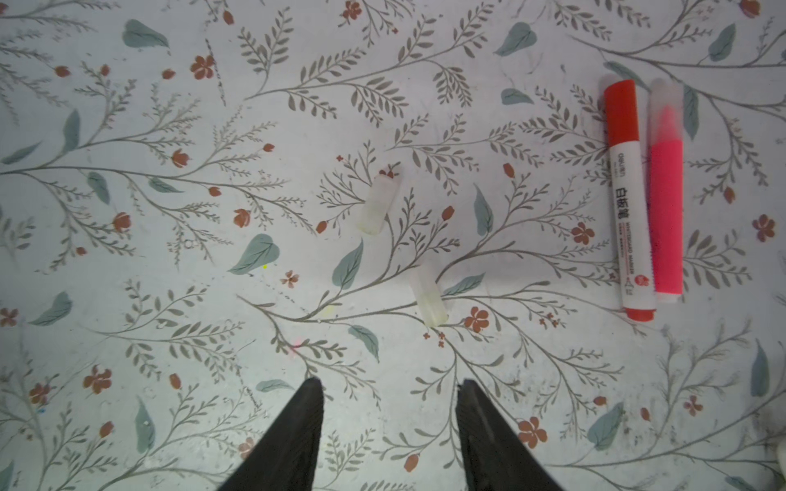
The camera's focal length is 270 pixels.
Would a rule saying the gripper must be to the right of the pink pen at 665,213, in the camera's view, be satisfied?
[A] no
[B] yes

A

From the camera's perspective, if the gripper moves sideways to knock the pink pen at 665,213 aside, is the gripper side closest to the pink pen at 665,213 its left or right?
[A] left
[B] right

B

